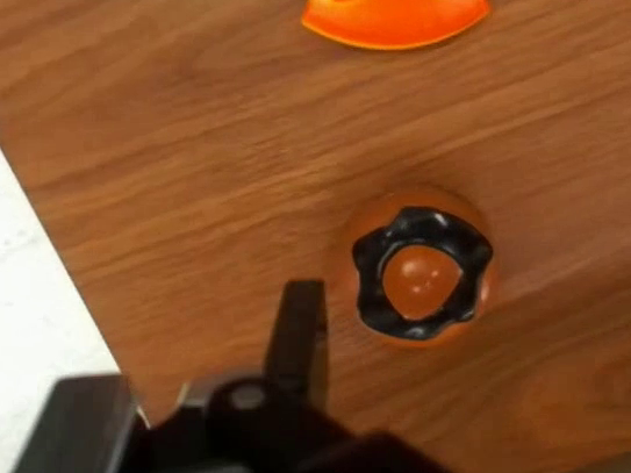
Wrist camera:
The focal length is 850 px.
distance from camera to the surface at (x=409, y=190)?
I'd estimate 309 mm.
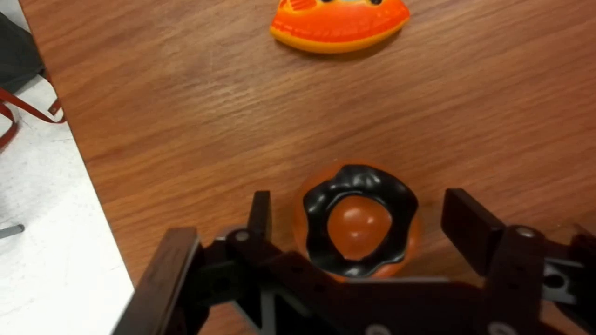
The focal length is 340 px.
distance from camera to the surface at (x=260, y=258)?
I'd estimate 104 mm.
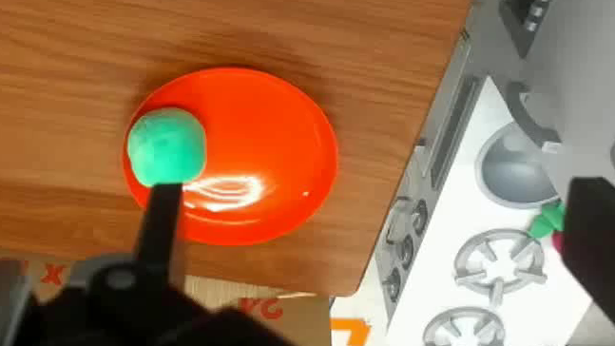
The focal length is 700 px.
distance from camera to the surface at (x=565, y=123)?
I'd estimate 681 mm.
